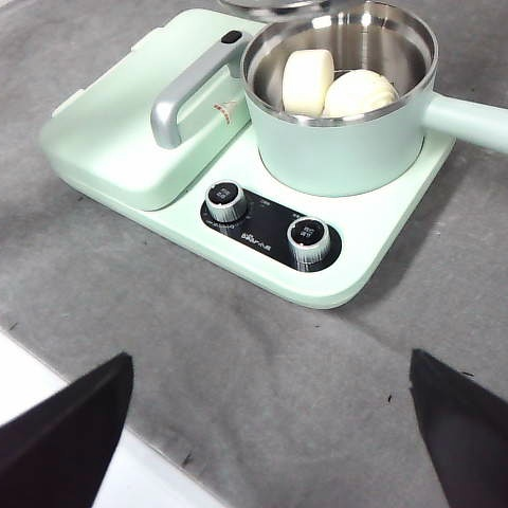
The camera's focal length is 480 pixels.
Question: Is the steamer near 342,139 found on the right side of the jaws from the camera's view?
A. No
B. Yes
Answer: B. Yes

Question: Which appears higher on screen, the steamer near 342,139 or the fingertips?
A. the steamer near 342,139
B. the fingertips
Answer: A. the steamer near 342,139

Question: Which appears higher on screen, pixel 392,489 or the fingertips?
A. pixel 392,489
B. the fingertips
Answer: B. the fingertips

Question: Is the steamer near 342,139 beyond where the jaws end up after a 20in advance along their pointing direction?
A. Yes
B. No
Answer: B. No

